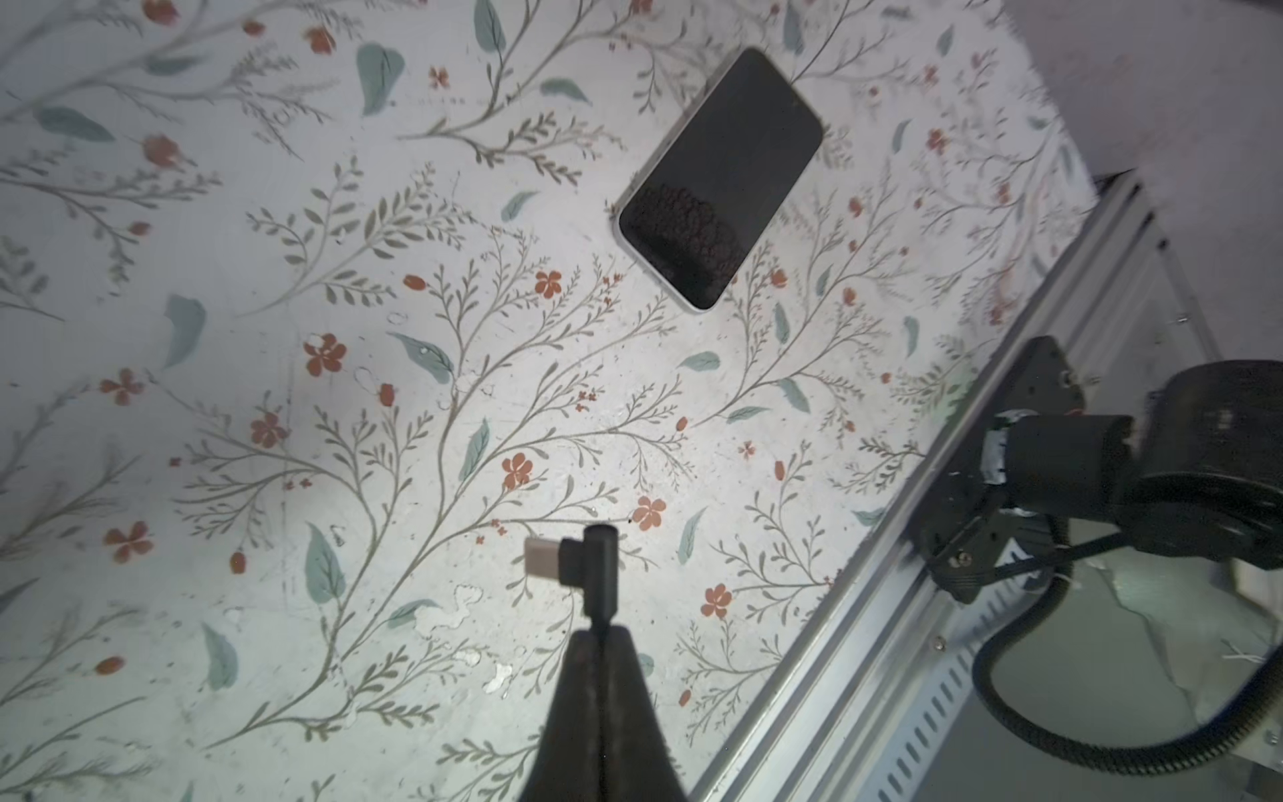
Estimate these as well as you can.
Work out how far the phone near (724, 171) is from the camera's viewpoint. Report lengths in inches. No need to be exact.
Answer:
10 in
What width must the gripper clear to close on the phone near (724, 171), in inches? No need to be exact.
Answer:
3 in
